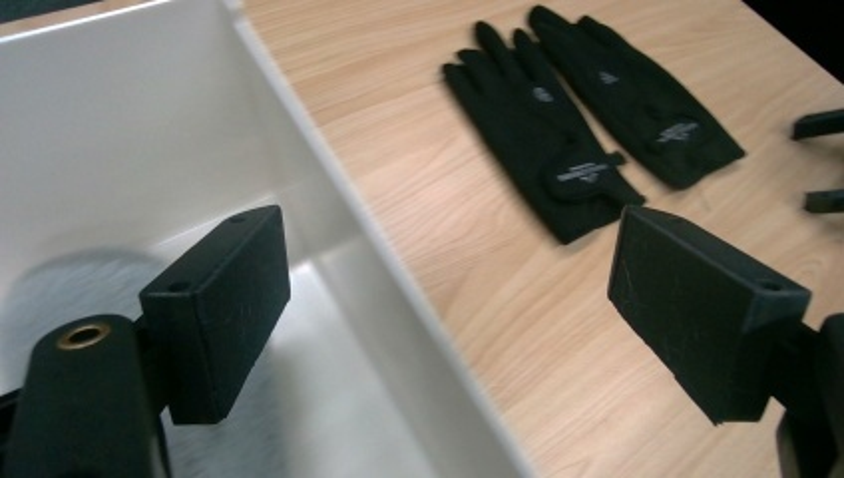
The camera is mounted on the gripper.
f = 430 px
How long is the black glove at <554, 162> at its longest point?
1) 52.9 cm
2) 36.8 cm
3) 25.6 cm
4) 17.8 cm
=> 4
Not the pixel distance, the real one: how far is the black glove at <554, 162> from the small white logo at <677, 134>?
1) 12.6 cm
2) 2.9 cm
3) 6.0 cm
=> 1
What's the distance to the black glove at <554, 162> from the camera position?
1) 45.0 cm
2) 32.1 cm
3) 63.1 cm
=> 2
